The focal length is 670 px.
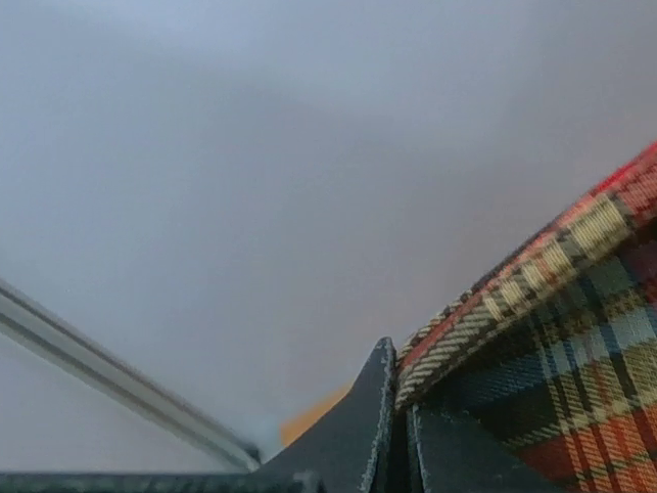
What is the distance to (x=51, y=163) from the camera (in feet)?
1.964

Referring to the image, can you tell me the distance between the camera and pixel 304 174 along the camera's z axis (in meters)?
0.656

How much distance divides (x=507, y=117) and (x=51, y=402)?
0.528 m

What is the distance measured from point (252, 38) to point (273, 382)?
16.30 inches

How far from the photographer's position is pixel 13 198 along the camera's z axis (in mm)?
610

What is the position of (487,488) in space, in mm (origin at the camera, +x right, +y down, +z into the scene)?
(18, 27, 72)

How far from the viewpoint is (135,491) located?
34 mm

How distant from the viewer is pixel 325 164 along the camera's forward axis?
65.3cm

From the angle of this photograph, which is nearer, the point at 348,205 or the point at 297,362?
the point at 348,205

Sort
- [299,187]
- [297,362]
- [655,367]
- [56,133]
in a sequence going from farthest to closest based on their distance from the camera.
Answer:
[297,362], [299,187], [56,133], [655,367]

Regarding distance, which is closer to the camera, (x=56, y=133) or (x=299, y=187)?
(x=56, y=133)

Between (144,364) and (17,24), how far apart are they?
0.368 metres

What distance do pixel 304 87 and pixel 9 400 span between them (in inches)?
15.19

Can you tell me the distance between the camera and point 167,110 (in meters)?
0.593

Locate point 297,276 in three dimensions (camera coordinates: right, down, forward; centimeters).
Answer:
(-3.1, 3.3, 72.6)

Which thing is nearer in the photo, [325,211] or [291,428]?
[325,211]

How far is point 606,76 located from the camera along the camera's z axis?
0.663 metres

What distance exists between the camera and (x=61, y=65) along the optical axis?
556 mm

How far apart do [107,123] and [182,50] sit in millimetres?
90

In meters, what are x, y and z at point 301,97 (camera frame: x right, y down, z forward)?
(-0.022, -0.133, 0.609)

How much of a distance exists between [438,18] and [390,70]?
0.062m

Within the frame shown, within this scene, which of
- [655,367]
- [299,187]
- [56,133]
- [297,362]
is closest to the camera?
[655,367]

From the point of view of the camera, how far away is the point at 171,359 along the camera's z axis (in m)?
0.753
